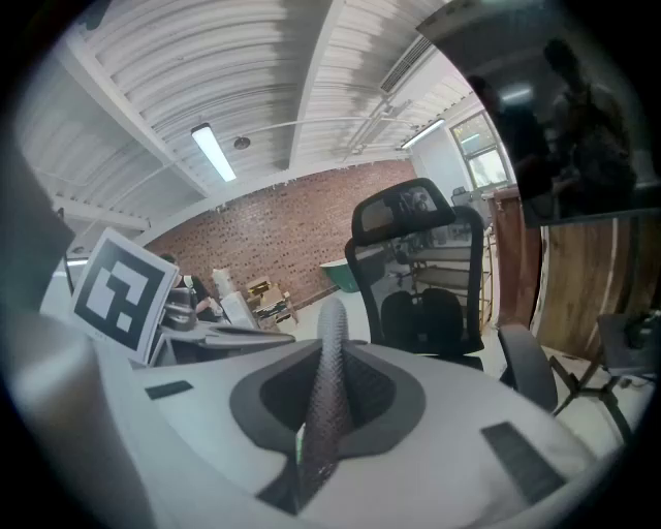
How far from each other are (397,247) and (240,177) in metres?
3.117

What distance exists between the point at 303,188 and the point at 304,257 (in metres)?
1.350

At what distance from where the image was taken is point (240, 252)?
255.7 cm

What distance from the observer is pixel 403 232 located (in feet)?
1.617

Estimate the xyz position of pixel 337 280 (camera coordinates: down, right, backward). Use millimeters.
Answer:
(319, 107, -2713)

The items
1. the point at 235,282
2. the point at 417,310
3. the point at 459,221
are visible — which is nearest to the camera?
the point at 459,221

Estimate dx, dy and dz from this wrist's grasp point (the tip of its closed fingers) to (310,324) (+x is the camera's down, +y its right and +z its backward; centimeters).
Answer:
(89.1, -30.5, -214.2)

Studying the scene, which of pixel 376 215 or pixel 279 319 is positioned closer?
pixel 376 215

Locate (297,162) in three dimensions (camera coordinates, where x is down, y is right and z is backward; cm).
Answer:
(-198.8, -66.0, -277.8)

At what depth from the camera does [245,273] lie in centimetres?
259.8

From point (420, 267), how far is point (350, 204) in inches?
116.51

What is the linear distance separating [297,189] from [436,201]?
9.447 ft

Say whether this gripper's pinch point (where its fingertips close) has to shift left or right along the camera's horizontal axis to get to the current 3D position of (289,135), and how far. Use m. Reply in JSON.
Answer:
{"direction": "left", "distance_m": 0.635}

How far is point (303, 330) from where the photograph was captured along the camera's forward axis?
2178mm

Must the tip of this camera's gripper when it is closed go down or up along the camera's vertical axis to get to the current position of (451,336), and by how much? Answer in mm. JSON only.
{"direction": "down", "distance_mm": 215}

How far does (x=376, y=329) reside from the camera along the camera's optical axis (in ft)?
2.076

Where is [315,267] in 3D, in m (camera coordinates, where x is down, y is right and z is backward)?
(0.092, -0.300, -2.997)

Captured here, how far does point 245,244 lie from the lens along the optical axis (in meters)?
2.575

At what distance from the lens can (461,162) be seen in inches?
100.94

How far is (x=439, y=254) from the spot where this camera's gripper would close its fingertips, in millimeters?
503

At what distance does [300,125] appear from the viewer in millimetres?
1643

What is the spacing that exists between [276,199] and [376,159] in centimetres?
258.3

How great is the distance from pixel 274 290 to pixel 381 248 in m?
2.148

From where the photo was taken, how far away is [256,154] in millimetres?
2127

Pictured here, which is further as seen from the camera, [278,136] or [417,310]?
[278,136]

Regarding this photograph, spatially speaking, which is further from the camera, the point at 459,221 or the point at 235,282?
the point at 235,282

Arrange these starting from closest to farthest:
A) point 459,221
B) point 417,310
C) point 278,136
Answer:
point 459,221 < point 417,310 < point 278,136
